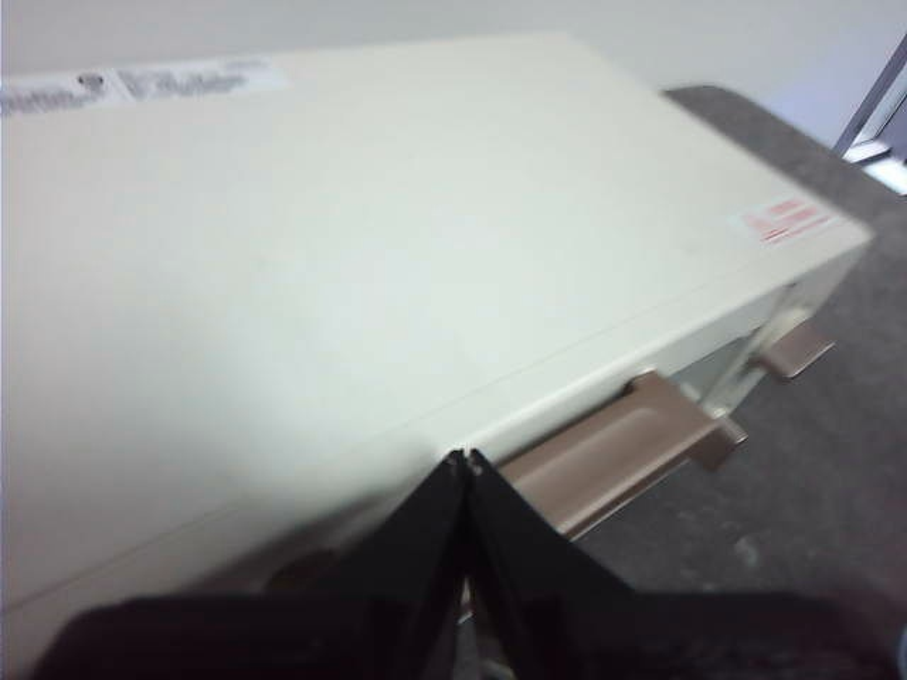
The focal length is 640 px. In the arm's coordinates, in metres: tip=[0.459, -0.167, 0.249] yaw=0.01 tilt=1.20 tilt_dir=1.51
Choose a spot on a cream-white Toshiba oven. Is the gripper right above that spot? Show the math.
Cream-white Toshiba oven: pixel (356, 271)
Where the gripper would land: (446, 571)
Offset right in the image: about -0.032 m
Offset up in the image: about 0.098 m
Image right, in the arm's axes = (cos(yaw), sin(yaw)) = (cos(0.01), sin(0.01)) = (1.000, 0.010)
Image up, in the arm's axes = (-sin(yaw), cos(yaw)) = (-0.010, 1.000)
Move = offset right * image right + offset up * image up = -0.032 * (1.000, 0.010) + 0.098 * (-0.010, 1.000) = (-0.033, 0.098) m
New position = tip + move = (0.459, -0.167) + (-0.033, 0.098) = (0.426, -0.069) m
Distance to move = sqrt((-0.033)^2 + 0.098^2) = 0.103 m
Lined up (within 0.02 m)? 0.103 >= 0.02, so no
